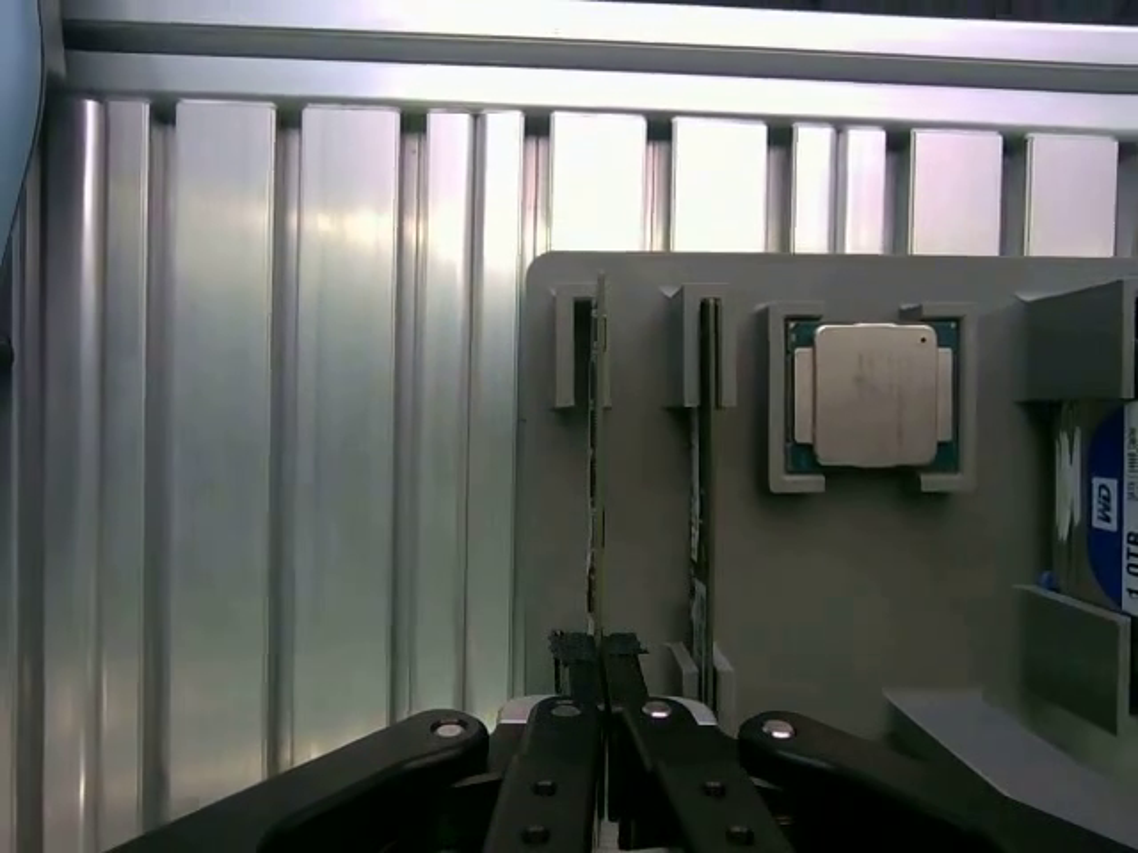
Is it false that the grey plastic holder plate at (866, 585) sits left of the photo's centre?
yes
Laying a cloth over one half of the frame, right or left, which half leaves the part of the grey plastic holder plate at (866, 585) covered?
right
